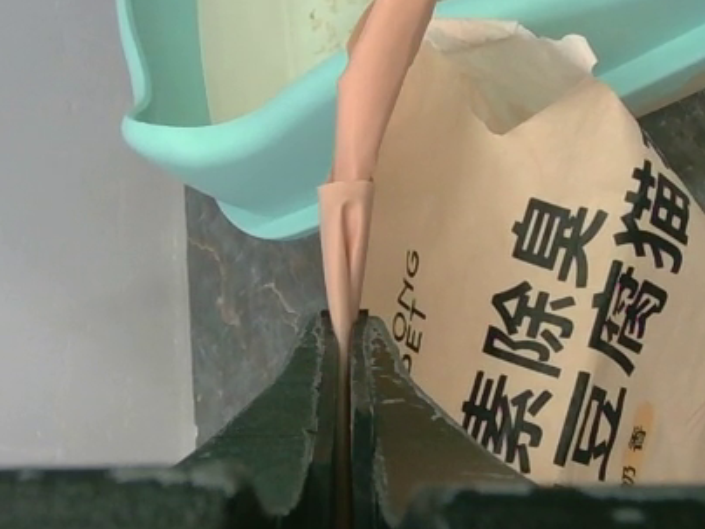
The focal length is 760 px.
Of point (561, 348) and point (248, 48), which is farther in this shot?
point (248, 48)

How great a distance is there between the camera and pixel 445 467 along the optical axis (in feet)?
0.260

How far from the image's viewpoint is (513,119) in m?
0.217

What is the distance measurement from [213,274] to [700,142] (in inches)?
15.64

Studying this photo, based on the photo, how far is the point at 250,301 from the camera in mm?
595

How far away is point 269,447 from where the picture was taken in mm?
85

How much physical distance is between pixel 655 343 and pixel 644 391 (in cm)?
1.4

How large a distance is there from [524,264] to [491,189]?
0.073 feet

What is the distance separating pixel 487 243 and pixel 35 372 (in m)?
0.461

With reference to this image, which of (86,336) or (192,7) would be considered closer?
(192,7)

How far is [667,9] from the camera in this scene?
269 millimetres

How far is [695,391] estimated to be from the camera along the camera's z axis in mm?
232

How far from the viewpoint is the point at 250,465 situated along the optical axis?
0.262 ft

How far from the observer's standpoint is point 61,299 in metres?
0.590

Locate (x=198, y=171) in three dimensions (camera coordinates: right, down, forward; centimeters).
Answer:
(-7.9, -4.8, 38.6)

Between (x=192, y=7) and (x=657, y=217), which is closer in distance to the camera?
(x=657, y=217)

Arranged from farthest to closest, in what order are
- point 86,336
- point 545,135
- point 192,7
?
point 86,336
point 192,7
point 545,135

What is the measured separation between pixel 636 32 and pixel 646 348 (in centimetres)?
13.2

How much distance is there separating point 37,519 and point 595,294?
0.619ft

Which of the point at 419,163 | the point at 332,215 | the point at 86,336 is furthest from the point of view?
the point at 86,336

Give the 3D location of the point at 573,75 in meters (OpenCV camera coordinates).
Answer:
(0.064, -0.055, 0.217)

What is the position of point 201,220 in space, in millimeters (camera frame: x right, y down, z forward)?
(-130, -38, 651)

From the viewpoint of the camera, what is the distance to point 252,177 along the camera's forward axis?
38.8cm
